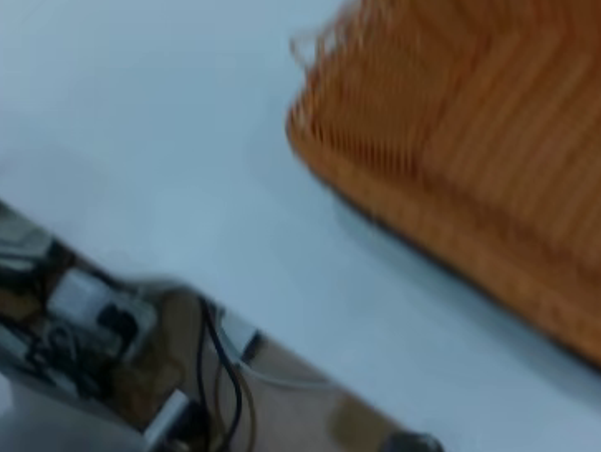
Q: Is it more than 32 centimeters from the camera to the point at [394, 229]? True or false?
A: true
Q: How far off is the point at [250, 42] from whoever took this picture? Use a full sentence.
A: The point at [250, 42] has a depth from the camera of 78.3 centimeters.
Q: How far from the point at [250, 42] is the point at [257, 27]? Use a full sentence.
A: Taking depth into account, the point at [257, 27] and the point at [250, 42] are 1.3 centimeters apart.
